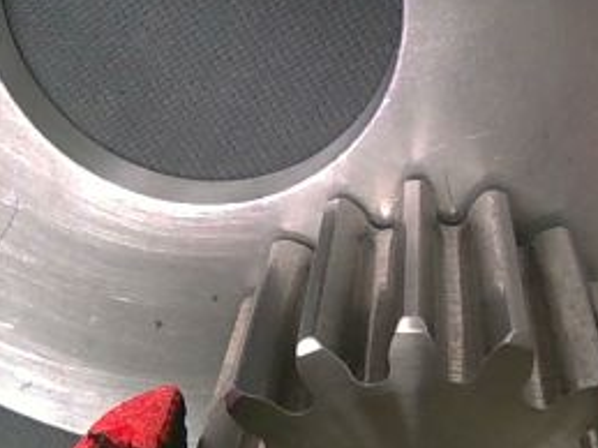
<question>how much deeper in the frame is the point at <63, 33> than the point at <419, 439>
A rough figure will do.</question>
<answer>3 centimeters.</answer>
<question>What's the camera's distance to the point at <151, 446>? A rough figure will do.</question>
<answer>8 centimeters.</answer>
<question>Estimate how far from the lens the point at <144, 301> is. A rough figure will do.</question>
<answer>12 centimeters.</answer>
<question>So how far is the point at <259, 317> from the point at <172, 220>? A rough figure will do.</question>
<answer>3 centimeters.</answer>
